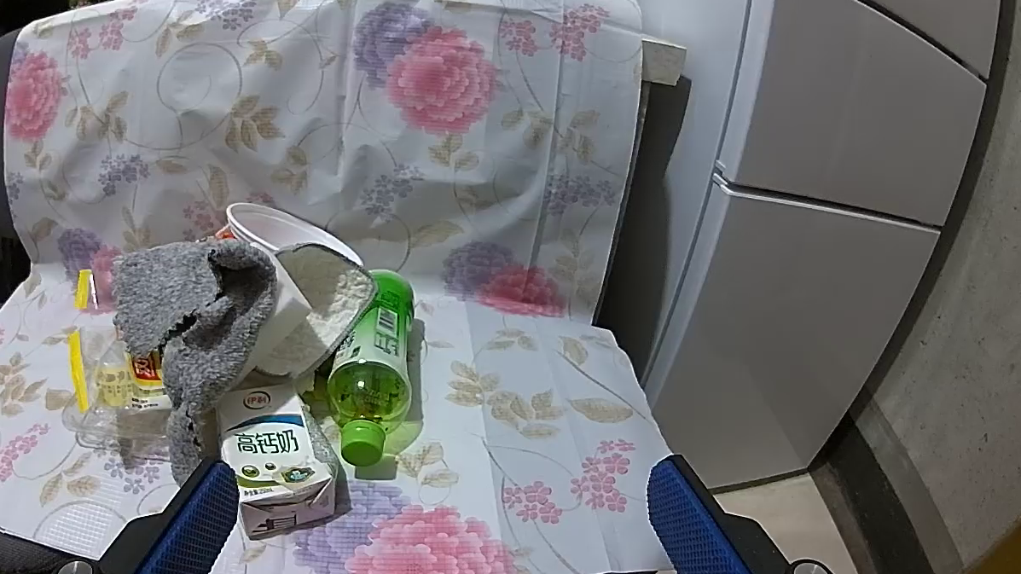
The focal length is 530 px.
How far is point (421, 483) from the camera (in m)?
0.377
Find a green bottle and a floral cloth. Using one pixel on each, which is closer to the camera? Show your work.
Green bottle: at (371, 390), depth ≈ 39.6 cm
Floral cloth: at (446, 120), depth ≈ 50.9 cm
Depths: 39.6 < 50.9
Closer: green bottle
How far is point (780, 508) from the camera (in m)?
0.853
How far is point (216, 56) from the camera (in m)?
0.460
